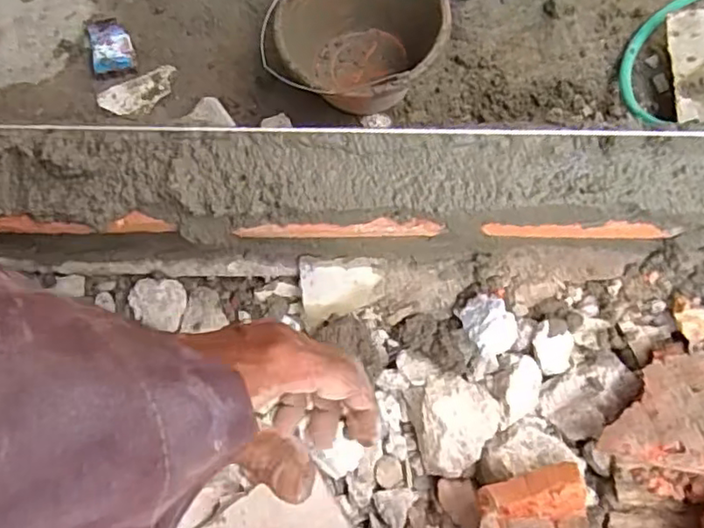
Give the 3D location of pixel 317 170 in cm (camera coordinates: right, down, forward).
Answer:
(-2.3, -6.6, 41.0)

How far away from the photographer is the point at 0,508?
106 millimetres

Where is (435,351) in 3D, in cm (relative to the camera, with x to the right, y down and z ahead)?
(6.6, 6.6, 49.2)

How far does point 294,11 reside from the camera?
33.54 inches

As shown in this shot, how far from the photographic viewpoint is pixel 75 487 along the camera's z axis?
4.44 inches

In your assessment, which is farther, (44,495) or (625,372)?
(625,372)

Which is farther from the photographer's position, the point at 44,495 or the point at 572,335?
the point at 572,335

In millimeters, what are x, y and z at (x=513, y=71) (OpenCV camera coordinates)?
(266, -319, 956)

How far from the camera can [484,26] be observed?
95.6 centimetres

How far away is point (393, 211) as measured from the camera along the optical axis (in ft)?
1.35

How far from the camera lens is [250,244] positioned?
485 millimetres

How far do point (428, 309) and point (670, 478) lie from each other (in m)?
0.22

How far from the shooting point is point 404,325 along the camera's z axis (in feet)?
1.65

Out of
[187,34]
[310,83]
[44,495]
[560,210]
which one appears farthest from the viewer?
[187,34]

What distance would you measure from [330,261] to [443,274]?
0.306 feet

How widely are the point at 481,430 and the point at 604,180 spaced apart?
0.21 m

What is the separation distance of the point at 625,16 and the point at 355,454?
2.806 ft

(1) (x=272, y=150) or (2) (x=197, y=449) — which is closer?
(2) (x=197, y=449)

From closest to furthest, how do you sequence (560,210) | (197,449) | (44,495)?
(44,495) → (197,449) → (560,210)

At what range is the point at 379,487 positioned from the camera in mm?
498

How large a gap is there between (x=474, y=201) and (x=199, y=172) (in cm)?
18.7

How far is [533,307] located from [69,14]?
36.54 inches

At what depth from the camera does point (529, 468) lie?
1.549 feet
